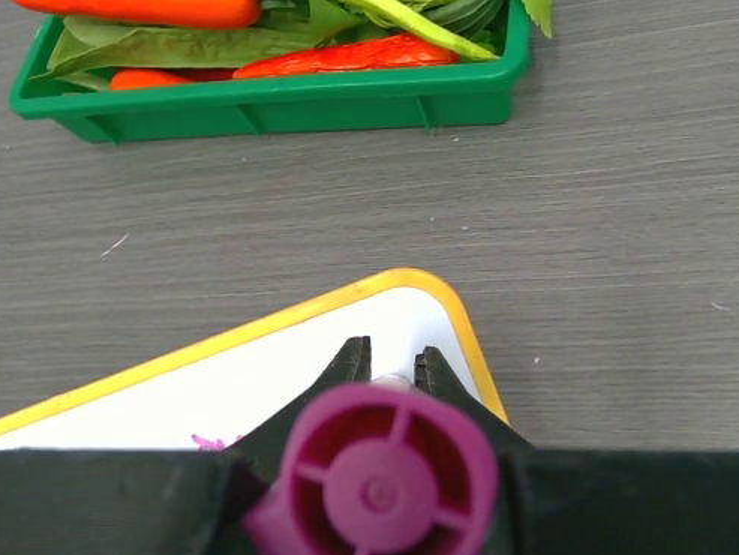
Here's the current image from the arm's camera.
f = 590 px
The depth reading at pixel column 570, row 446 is 11.2 inches.
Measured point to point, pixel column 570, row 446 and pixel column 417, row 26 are 9.6 inches apart.
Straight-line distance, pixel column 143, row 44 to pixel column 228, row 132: 3.1 inches.
